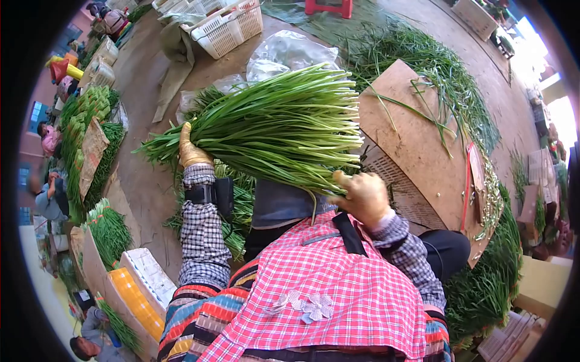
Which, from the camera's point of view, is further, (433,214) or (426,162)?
(433,214)

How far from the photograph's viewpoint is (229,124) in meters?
0.346

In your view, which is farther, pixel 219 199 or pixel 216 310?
pixel 219 199

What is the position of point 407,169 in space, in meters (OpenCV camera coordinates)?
(0.301, -0.052, 0.451)

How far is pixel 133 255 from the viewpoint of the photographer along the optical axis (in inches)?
27.94

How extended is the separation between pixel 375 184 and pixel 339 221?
100 millimetres

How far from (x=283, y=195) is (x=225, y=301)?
0.269m

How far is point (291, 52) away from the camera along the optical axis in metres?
0.865

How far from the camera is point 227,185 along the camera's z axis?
34.3 centimetres

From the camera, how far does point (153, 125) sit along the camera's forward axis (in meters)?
0.895

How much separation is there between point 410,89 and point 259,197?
0.569m

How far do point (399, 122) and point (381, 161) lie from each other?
0.495ft

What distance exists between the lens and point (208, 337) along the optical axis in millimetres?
132

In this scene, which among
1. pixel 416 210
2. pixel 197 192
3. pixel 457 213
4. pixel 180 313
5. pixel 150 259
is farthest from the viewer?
pixel 150 259

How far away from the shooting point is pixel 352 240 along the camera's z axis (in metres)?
0.309

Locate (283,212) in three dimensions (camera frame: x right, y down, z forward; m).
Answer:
(-0.036, 0.052, 0.408)

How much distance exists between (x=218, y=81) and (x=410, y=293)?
109.0 cm

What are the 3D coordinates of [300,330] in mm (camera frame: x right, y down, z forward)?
(1, 146, 149)

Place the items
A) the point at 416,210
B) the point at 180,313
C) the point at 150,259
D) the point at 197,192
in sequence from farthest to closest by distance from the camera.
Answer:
the point at 150,259 > the point at 416,210 > the point at 197,192 > the point at 180,313

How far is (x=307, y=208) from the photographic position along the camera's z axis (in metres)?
0.412

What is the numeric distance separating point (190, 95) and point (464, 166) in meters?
1.340

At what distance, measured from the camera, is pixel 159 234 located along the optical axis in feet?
2.878

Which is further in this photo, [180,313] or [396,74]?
[396,74]
